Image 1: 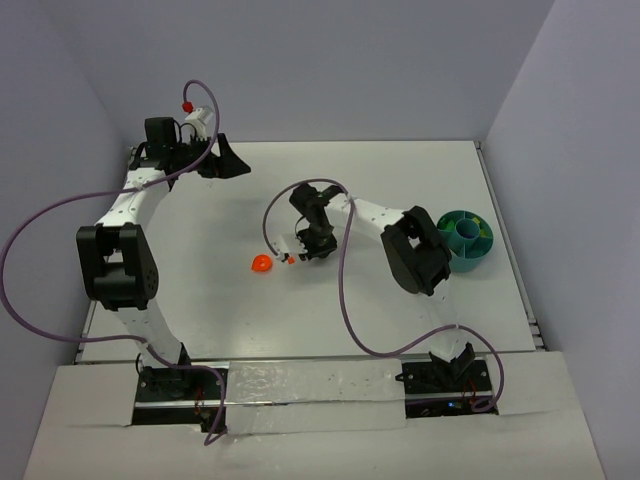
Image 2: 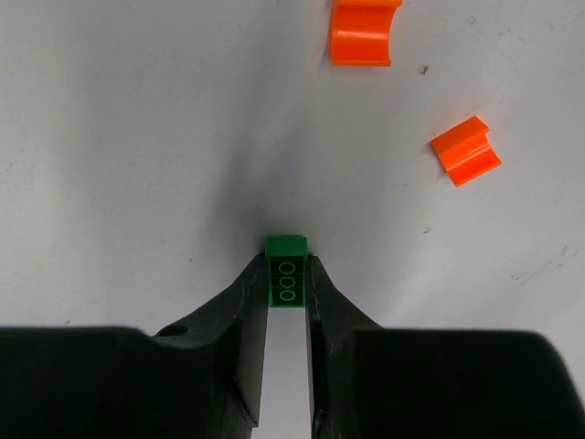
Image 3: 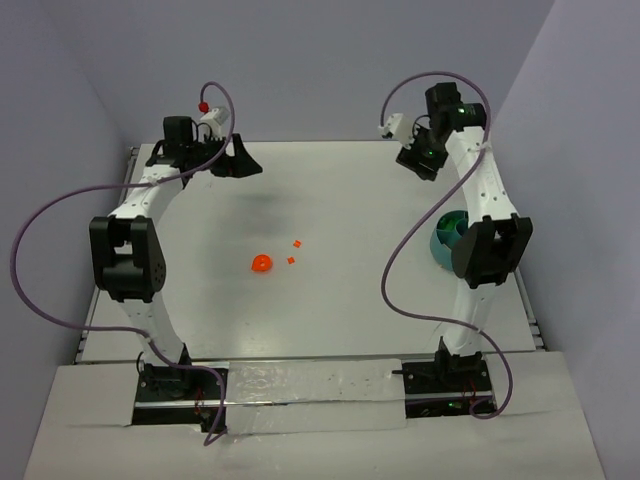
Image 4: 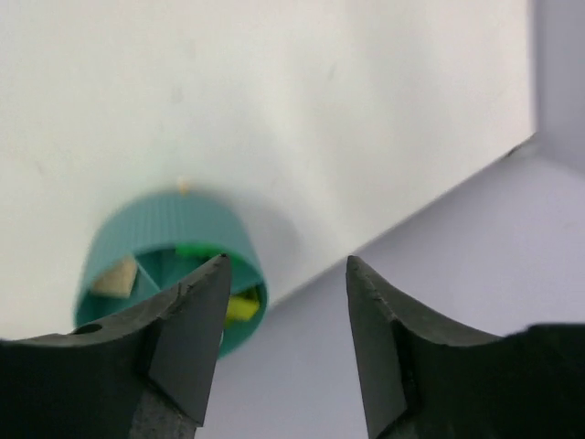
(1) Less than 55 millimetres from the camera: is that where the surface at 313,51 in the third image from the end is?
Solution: no
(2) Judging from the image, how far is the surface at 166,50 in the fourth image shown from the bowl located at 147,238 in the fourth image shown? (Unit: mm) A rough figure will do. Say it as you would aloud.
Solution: one hundred forty-four millimetres
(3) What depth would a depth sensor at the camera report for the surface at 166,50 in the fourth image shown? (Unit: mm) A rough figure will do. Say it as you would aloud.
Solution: two hundred seventy-one millimetres
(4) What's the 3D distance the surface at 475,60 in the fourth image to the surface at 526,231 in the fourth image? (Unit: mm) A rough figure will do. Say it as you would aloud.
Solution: two hundred four millimetres
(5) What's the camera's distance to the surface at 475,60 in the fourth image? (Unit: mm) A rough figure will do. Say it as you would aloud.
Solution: three hundred sixty-three millimetres
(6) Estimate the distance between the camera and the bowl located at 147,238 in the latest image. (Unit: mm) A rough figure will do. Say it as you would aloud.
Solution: two hundred seventy-eight millimetres
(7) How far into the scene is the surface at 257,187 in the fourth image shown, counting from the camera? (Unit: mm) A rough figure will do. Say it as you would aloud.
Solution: three hundred fifty-nine millimetres
